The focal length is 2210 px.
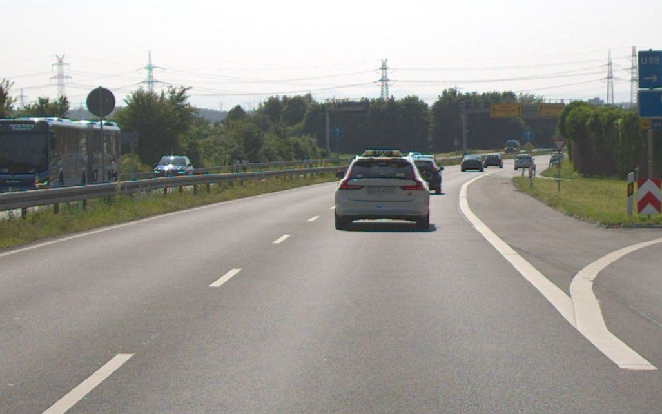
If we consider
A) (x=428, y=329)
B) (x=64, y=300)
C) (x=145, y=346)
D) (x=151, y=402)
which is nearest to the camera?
(x=151, y=402)

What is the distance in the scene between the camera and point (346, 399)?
13.6 m

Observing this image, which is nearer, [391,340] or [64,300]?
[391,340]

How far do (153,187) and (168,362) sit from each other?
136 ft

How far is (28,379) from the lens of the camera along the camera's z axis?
14.7m

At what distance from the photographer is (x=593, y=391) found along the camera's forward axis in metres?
14.2

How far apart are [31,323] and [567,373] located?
5718mm

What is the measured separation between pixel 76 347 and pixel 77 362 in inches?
49.9

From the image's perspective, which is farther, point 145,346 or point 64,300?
point 64,300

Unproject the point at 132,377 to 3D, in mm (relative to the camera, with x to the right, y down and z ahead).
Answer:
(-1334, 1140, 14913)

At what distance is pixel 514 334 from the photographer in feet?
61.1

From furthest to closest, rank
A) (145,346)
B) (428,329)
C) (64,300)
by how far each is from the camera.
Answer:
(64,300)
(428,329)
(145,346)

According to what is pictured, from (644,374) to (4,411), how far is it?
4.64m

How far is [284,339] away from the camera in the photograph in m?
17.9

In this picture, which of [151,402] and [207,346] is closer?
[151,402]

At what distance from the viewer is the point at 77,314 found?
66.1ft

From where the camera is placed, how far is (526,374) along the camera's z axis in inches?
597

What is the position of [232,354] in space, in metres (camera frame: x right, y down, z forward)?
(-0.74, 1.10, 16.64)

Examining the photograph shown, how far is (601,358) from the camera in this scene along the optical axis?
53.3 feet

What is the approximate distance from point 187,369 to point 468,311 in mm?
6008

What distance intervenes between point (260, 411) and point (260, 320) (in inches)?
259

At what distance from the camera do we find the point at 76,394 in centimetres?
1379

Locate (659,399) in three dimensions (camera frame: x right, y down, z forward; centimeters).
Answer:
(204, 119, 1371)
